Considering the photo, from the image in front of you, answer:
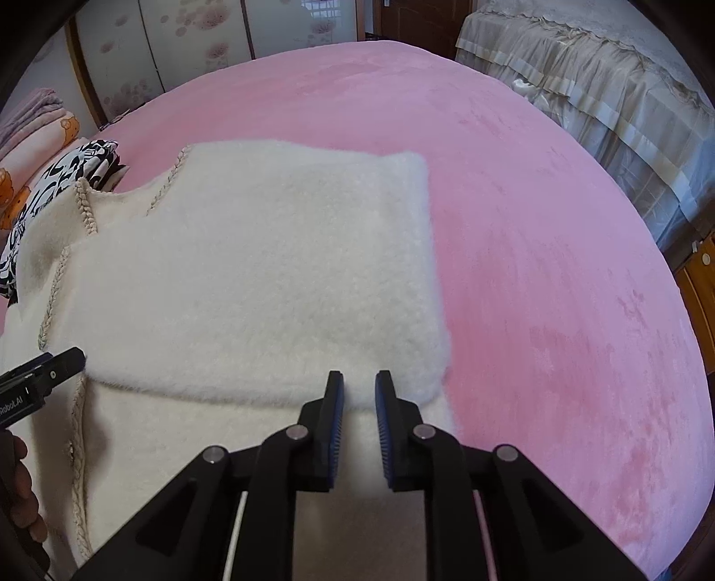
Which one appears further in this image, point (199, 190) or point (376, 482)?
point (199, 190)

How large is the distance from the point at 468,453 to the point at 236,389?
111 millimetres

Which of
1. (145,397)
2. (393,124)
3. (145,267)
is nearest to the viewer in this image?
(145,397)

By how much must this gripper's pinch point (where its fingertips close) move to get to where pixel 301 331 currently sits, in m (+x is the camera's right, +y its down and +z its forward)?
(-0.030, -0.024, 0.010)

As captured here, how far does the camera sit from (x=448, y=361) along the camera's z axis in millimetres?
132

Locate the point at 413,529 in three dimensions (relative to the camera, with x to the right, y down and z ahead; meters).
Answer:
(0.025, 0.101, 0.092)

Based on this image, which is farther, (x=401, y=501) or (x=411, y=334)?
(x=411, y=334)

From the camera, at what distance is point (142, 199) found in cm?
22.2

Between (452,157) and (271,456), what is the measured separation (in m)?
0.265

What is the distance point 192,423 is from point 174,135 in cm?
51.4

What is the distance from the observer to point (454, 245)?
167mm

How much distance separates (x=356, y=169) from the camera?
201 mm

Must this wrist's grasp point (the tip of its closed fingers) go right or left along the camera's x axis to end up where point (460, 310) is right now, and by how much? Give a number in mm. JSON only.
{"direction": "right", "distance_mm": 57}

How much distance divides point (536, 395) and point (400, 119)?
31.1 cm

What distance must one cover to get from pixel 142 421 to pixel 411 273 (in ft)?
0.606

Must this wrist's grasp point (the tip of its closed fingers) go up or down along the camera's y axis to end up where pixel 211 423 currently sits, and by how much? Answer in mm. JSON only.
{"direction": "down", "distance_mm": 24}

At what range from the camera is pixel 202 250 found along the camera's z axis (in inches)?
6.83

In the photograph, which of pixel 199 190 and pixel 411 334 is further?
pixel 199 190

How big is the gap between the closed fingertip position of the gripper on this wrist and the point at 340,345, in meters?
0.020

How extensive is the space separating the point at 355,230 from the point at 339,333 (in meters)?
0.068

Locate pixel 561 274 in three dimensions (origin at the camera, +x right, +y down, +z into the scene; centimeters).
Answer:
(14.3, -2.2, 15.3)

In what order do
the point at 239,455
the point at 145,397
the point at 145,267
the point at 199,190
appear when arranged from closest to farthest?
the point at 239,455 → the point at 145,397 → the point at 145,267 → the point at 199,190

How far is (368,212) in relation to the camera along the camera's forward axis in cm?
17.4

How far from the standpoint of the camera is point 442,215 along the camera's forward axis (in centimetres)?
18.0

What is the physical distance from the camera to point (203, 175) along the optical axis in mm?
219

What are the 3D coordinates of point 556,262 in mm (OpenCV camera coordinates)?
(143, -32, 158)

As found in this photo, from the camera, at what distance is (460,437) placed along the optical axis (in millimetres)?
114
